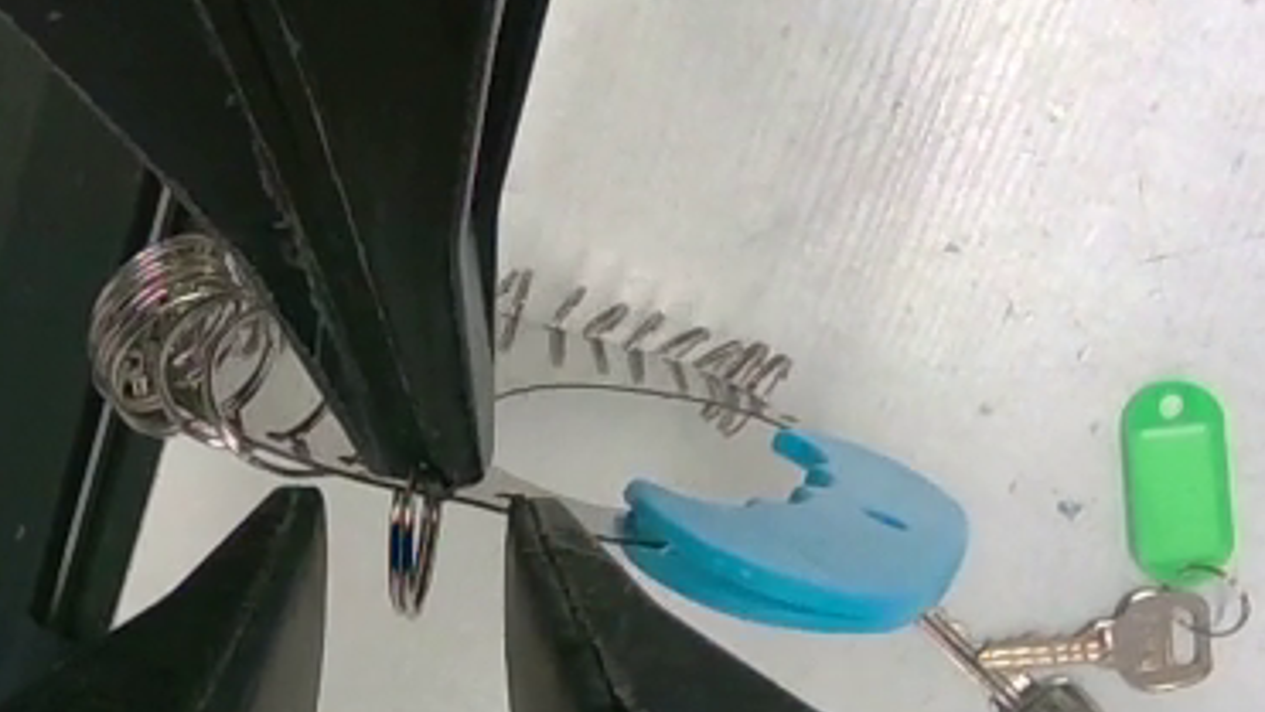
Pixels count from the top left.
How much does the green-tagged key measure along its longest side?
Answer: Around 1.9 inches
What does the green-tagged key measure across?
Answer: Around 0.9 inches
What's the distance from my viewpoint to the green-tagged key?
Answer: Around 12.3 inches
